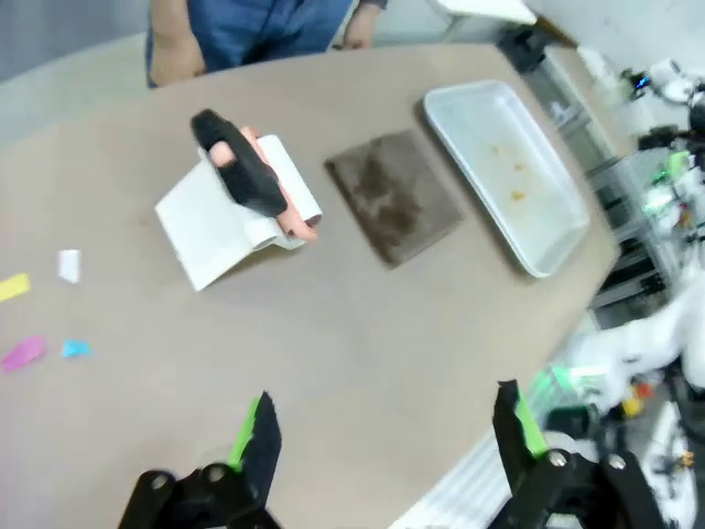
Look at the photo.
Give me the depth of point (593, 289). Roughly is fine. 711mm
I want the depth gap: how far behind point (191, 18) is point (308, 42)? Roughly is fine. 144mm
Does the camera see point (479, 35) at a greater distance than point (94, 50)? yes
Give the depth of point (359, 396) relative to the camera. Roughly is fine. 424mm
I want to know how far point (324, 303) is from the camera. Roughly is fine. 440mm
